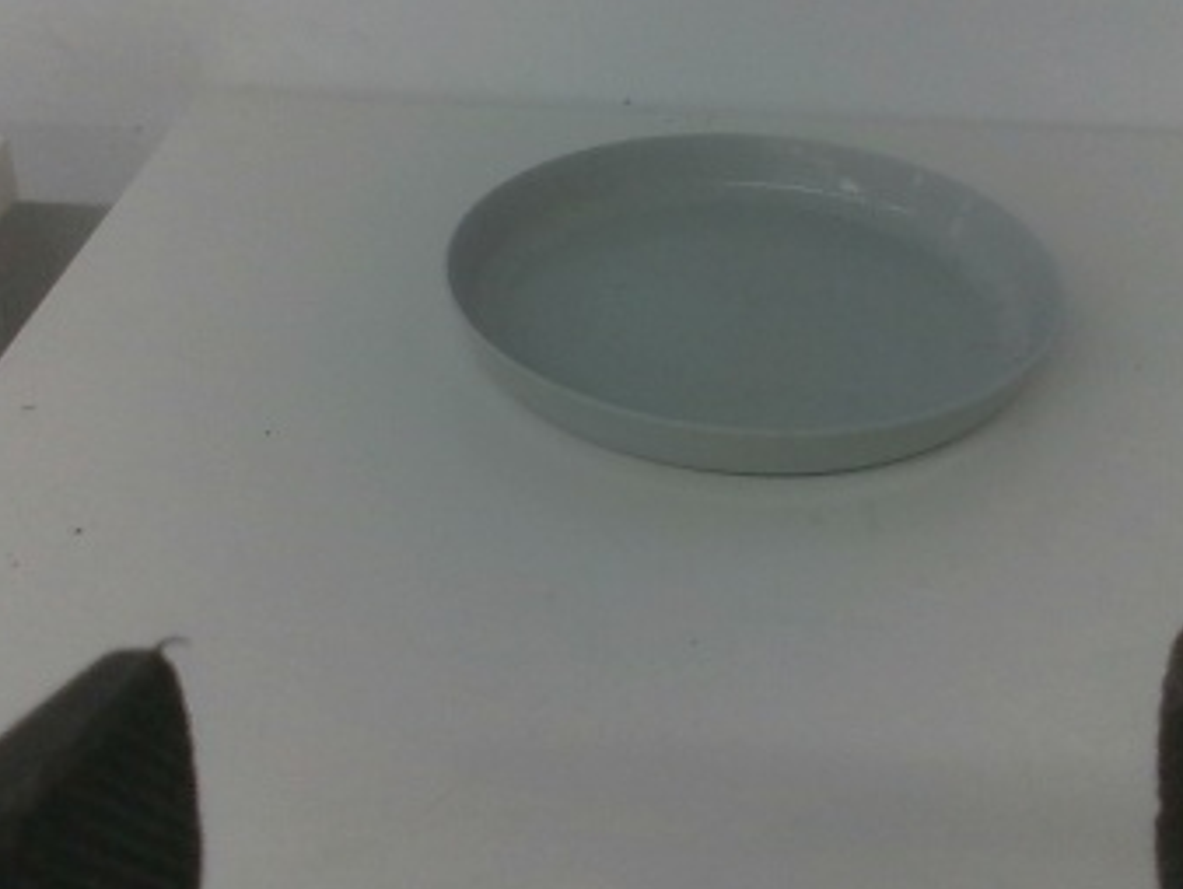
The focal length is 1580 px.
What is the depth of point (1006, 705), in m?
0.343
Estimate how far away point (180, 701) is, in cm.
11.5
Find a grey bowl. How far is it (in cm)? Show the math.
Pixel: (761, 306)
Edges: (456, 302), (1058, 302)
Apparent size = 1058 − 456 = 602 px
Real size ≈ 17.7 cm
Distance = focal length × real size / apparent size = 1580 × 17.7 / 602 = 46.5 cm
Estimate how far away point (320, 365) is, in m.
0.451
